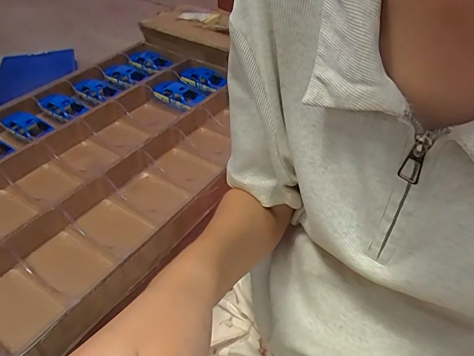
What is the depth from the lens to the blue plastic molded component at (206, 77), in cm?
87.2
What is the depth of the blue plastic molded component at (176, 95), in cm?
82.3
